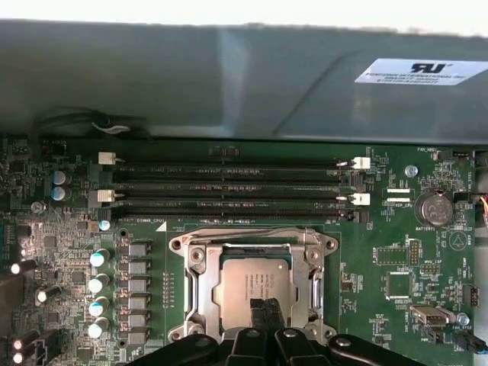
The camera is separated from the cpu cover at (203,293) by 0.176 m.
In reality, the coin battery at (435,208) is 0.024 m wide.
